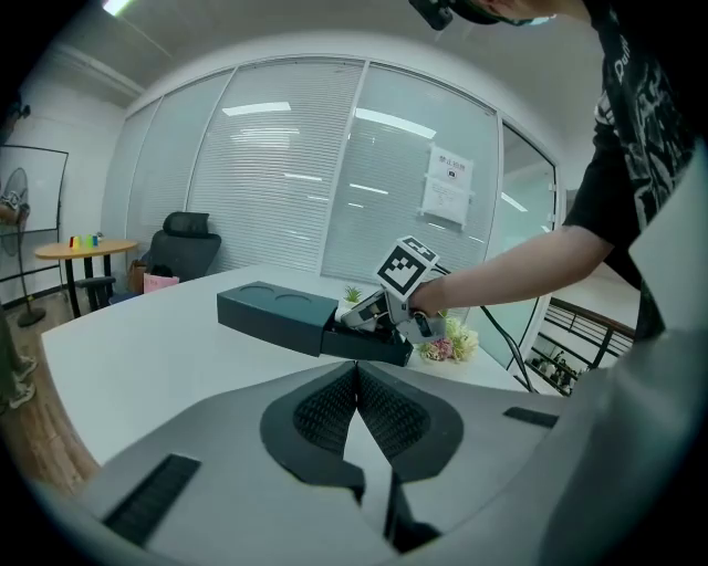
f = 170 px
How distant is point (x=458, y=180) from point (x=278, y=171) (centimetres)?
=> Best guess: 116.2 centimetres.
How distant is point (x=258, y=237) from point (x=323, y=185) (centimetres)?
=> Best guess: 51.8 centimetres.
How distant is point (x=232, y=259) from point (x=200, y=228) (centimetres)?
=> Best guess: 29.8 centimetres.
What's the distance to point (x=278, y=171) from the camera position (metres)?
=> Somewhere near 0.877 metres.
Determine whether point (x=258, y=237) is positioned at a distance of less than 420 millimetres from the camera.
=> No
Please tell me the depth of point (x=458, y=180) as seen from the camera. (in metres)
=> That's 0.903 metres.
